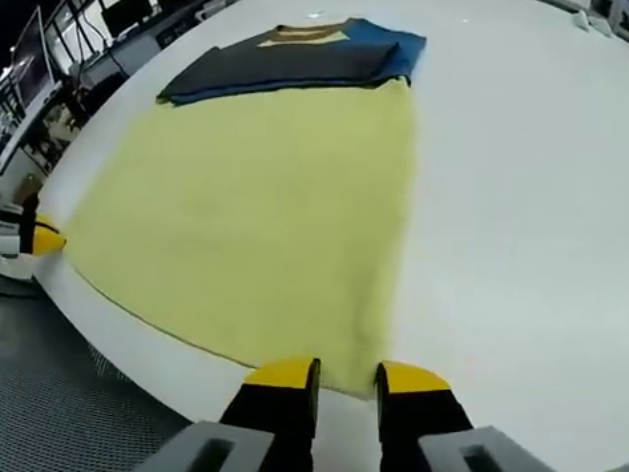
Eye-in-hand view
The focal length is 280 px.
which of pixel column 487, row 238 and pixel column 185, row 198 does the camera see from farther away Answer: pixel column 185, row 198
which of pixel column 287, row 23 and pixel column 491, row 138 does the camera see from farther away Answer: pixel column 287, row 23
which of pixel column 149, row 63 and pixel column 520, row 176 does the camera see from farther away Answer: pixel column 149, row 63
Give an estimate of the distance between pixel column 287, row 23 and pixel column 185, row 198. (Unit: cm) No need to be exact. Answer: approx. 41 cm
